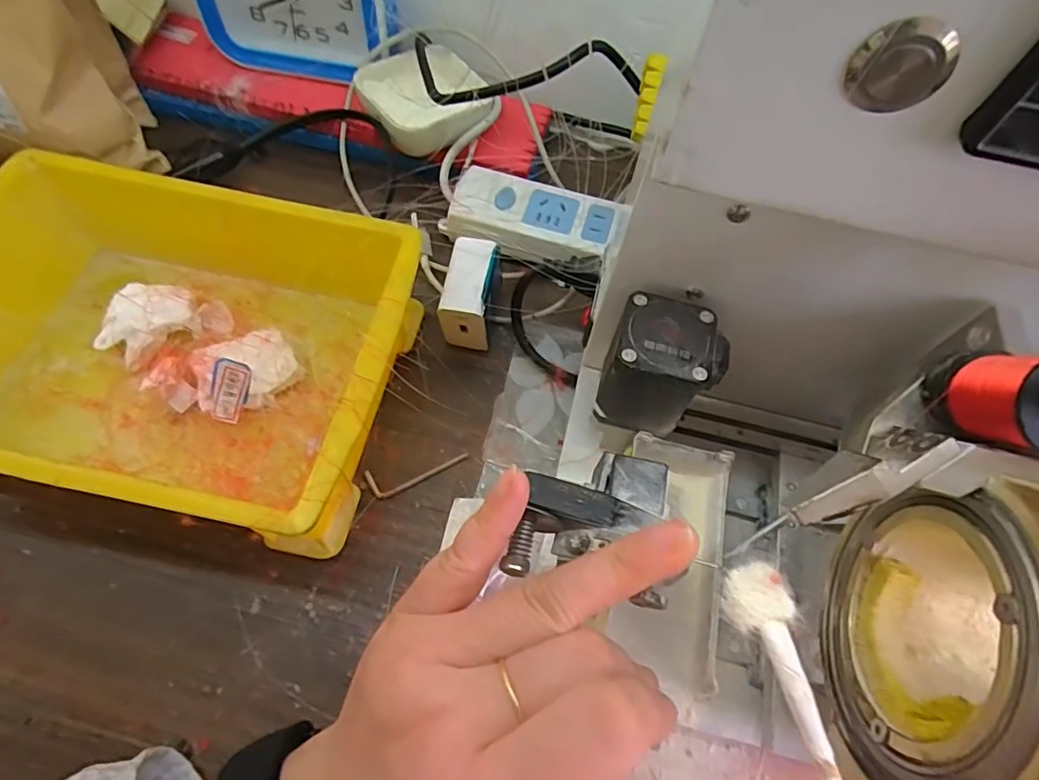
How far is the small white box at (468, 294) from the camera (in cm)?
34.4
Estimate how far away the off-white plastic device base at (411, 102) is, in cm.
41.3
